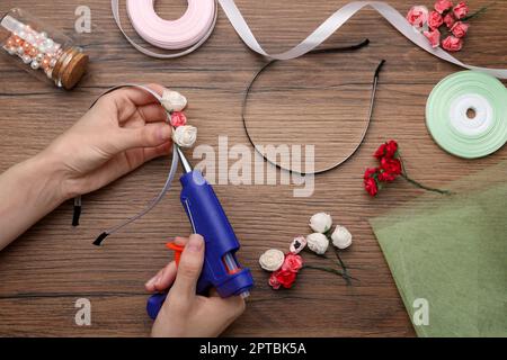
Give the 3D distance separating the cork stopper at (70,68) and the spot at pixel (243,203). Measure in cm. About 20.8cm, straight-line.
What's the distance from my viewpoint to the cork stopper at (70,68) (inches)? Close to 31.7in.
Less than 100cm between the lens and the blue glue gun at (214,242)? yes
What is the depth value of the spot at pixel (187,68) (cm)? Around 83.1cm.
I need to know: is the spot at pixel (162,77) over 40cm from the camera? yes
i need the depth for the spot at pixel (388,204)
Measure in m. 0.825m or so.
